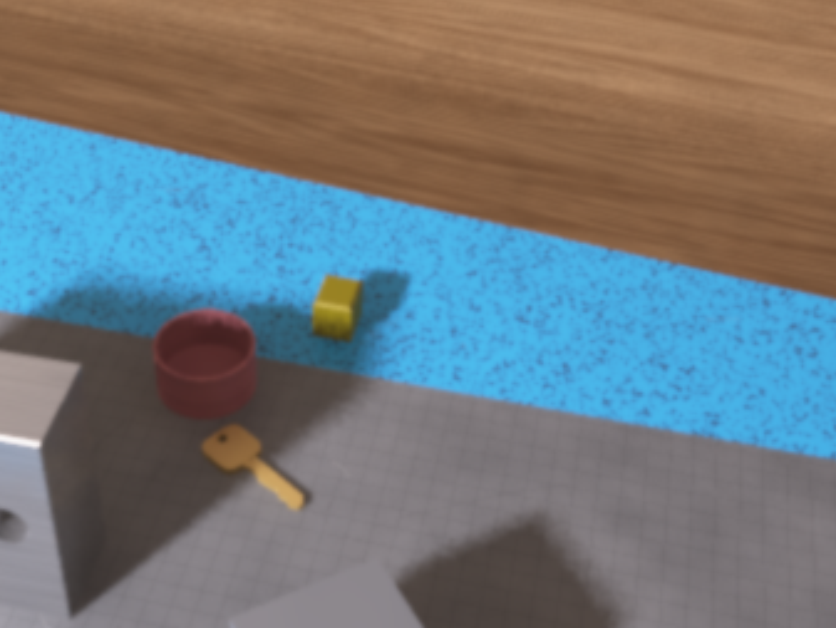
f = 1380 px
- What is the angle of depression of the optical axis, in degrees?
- 42 degrees
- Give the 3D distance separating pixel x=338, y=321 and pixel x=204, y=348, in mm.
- 55 mm
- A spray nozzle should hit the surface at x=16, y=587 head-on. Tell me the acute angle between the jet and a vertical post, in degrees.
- 90 degrees
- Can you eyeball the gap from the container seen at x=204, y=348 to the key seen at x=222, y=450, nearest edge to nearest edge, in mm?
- 8 mm
